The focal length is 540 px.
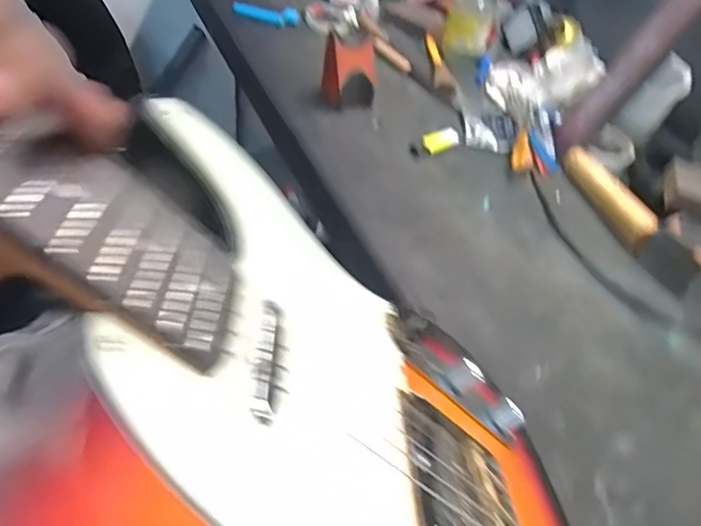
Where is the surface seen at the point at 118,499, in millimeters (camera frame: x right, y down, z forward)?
(-62, 63, 143)

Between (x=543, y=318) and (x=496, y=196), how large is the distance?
19.5 centimetres

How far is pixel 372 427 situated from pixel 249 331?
79 millimetres

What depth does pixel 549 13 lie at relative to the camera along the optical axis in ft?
3.240

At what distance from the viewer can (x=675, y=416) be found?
509 millimetres

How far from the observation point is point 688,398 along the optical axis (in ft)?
1.709

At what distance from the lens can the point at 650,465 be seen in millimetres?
475

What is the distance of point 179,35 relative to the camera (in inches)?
47.68

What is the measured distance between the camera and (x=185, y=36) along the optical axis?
121.9 centimetres

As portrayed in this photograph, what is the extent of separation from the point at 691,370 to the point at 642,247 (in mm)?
157

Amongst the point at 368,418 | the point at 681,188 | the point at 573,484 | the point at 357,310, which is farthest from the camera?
the point at 681,188

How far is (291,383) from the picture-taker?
20.5 cm

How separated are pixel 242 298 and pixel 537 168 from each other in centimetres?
63.0

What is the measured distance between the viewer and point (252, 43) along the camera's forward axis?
929mm

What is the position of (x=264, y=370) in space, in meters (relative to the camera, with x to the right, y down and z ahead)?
(-0.031, 0.039, 0.197)

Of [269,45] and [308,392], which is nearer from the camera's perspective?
[308,392]

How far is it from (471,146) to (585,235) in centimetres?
20.6

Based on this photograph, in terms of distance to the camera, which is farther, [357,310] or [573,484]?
[573,484]

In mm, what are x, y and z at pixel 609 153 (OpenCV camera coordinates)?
(377, -158, 780)

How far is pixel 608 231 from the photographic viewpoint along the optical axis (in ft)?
2.184

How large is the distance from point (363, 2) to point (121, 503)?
102.5cm

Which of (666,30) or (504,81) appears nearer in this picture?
(666,30)

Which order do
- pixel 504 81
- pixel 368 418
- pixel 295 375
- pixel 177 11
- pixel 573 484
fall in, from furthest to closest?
pixel 177 11 > pixel 504 81 > pixel 573 484 > pixel 368 418 > pixel 295 375
